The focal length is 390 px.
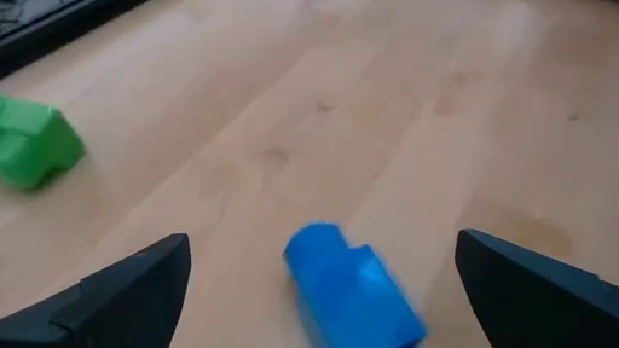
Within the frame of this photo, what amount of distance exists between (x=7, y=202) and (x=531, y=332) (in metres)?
0.230

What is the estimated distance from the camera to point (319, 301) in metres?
0.136

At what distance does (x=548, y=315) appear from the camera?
75 millimetres

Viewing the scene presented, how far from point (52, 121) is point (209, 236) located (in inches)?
3.90

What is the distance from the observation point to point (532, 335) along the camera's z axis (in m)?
0.079

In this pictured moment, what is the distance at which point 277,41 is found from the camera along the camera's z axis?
0.304 metres

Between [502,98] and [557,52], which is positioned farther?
[557,52]

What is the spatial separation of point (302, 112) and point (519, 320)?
0.187 metres

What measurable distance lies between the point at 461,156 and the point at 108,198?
0.196 meters

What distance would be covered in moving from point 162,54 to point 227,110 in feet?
0.273

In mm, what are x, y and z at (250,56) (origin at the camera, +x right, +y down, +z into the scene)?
(-44, -86, 288)

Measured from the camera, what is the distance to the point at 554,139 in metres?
0.244

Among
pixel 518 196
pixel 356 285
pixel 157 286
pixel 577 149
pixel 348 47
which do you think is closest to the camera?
pixel 157 286

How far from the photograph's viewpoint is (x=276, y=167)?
0.217m

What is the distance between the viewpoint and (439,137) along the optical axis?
24.1cm

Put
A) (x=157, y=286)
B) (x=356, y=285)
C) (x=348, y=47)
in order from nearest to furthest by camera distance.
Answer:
(x=157, y=286)
(x=356, y=285)
(x=348, y=47)

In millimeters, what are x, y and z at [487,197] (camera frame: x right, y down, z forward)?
(93, 13, 211)

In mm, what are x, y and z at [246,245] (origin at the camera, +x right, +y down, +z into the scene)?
(-30, 34, 183)

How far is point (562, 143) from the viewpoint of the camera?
0.243 metres

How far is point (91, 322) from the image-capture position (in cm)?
6.1

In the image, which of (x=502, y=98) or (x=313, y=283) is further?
(x=502, y=98)

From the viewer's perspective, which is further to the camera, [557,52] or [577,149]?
[557,52]

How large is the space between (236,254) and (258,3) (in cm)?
24.9
